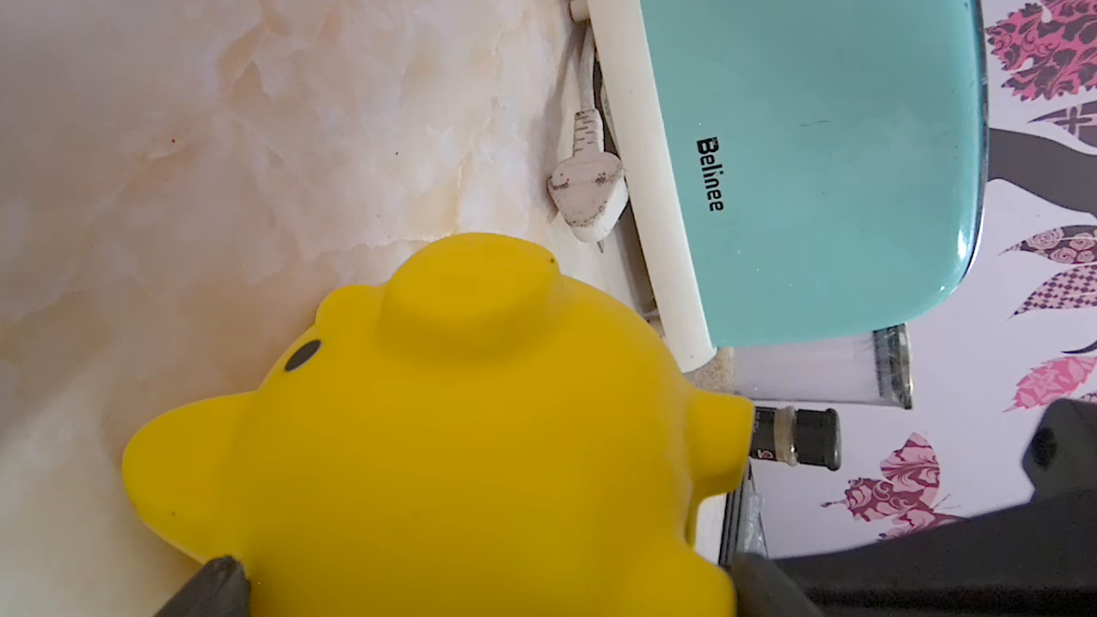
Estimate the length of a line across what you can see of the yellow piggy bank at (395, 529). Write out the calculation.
True span: about 9.5 cm
Edges: (154, 529), (691, 529)
Apparent span = 691 - 154 = 537 px
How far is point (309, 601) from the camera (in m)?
0.09
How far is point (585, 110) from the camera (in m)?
0.35
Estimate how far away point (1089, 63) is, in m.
0.47
